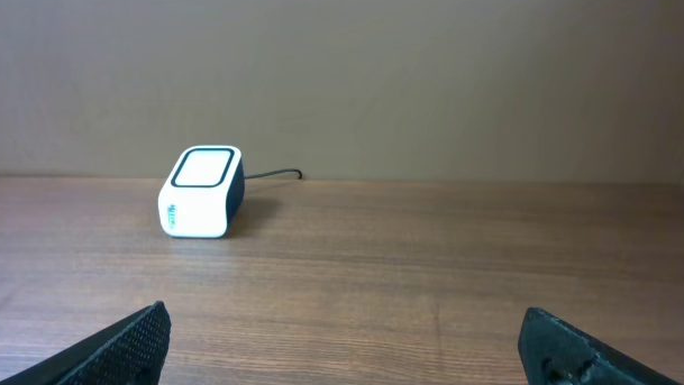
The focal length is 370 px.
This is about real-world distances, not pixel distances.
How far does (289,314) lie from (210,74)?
412mm

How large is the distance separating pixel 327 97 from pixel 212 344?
1.301ft

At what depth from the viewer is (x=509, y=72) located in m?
0.541

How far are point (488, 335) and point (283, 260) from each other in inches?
9.14

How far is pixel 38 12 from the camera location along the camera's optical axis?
0.557 metres

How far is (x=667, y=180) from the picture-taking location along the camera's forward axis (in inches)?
23.56

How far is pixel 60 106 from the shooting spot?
0.625 m

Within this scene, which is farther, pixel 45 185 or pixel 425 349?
pixel 45 185

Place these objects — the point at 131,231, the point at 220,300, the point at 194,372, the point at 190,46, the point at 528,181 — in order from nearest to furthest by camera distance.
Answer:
the point at 194,372
the point at 220,300
the point at 131,231
the point at 190,46
the point at 528,181

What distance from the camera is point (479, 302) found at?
14.31 inches

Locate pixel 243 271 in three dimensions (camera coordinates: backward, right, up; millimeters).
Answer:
(-419, -113, -90)

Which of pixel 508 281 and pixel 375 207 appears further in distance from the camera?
pixel 375 207

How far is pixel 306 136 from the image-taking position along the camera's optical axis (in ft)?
2.017

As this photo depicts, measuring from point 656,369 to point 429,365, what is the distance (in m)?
0.182

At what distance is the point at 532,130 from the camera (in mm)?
579

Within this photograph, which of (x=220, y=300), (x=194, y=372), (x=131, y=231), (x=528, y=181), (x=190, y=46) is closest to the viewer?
(x=194, y=372)

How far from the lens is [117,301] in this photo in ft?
1.237

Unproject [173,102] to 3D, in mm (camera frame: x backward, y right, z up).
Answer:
(-606, -280, 150)

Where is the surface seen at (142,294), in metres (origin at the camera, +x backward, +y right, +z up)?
(-0.385, -0.211, -0.108)

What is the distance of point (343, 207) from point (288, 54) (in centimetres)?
24.8

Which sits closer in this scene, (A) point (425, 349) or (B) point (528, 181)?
(A) point (425, 349)

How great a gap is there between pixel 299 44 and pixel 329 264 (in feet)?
1.097

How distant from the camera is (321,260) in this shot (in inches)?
17.08
